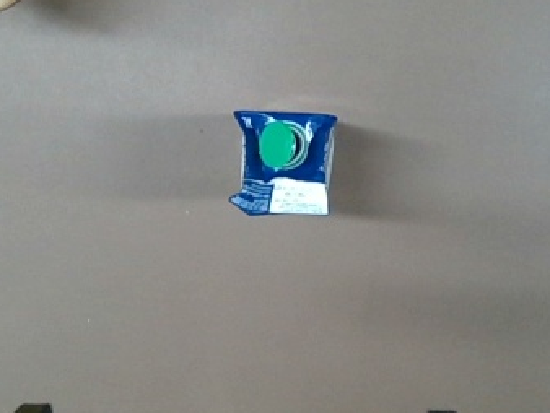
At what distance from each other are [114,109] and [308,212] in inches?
11.32

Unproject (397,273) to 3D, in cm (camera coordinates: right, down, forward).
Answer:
(12.3, 6.8, 63.0)

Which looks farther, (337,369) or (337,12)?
(337,369)

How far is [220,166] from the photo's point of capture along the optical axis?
624 millimetres

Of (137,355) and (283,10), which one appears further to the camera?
(137,355)

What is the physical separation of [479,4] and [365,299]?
306 mm

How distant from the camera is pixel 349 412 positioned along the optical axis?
65.3 cm

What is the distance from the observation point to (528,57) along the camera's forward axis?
1.952ft

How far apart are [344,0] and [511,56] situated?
168 mm

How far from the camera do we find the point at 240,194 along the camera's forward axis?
426 mm

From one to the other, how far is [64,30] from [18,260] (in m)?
0.238

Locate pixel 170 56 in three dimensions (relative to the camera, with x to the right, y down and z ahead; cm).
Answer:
(-10.1, -14.6, 61.2)

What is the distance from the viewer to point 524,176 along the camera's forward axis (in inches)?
24.04

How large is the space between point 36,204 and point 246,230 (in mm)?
215

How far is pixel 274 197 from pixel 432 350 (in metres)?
0.308

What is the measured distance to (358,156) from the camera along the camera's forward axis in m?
0.616

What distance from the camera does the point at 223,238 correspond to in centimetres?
63.4

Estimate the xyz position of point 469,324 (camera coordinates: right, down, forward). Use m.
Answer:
(0.196, 0.119, 0.633)

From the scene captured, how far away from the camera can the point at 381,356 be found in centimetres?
64.3

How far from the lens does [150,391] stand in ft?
2.168
